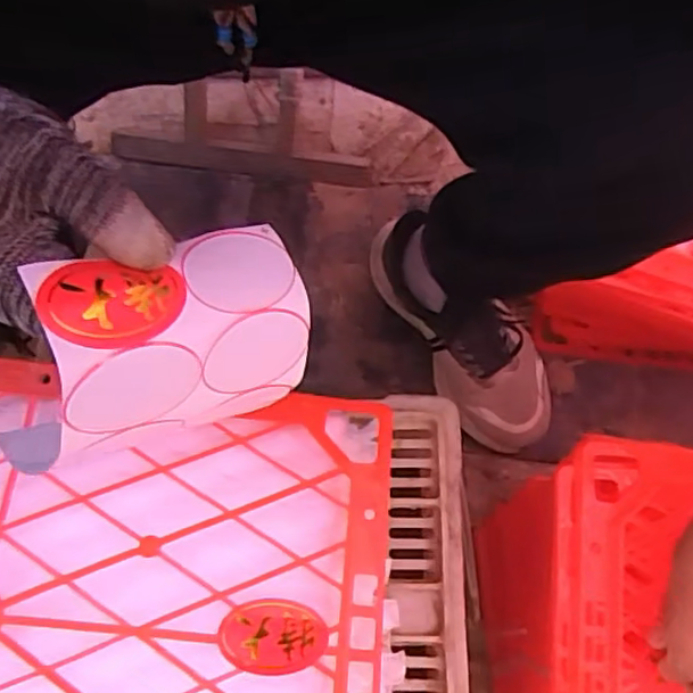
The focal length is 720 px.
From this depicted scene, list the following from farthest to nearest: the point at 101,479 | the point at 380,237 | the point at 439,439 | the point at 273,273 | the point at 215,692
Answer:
the point at 380,237, the point at 439,439, the point at 101,479, the point at 215,692, the point at 273,273

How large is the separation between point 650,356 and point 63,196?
70.7cm

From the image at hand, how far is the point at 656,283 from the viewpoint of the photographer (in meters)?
0.646

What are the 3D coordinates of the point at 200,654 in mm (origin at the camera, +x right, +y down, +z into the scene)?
(-74, 157, 364)

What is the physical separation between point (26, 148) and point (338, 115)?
67.7 cm

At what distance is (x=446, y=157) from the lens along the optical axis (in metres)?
0.892

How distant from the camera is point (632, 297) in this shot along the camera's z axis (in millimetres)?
678

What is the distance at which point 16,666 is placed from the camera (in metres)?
0.359

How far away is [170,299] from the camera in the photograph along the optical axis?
28.5cm

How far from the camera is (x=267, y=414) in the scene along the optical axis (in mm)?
418

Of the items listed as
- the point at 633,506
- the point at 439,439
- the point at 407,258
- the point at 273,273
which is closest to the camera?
the point at 273,273

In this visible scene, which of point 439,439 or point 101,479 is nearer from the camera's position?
point 101,479

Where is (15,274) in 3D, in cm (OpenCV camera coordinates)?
(-11.9, -2.6, 25.8)

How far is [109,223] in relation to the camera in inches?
10.64

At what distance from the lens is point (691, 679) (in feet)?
1.403

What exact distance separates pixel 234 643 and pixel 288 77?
25.01 inches

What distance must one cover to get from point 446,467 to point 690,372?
445mm

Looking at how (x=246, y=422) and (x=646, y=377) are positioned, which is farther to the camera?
(x=646, y=377)

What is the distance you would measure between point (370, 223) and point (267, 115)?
0.195m

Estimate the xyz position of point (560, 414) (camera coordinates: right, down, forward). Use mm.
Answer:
(239, 76, 804)

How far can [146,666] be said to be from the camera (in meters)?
0.360

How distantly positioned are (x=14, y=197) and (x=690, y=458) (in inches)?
17.40

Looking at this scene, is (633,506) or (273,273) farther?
(633,506)
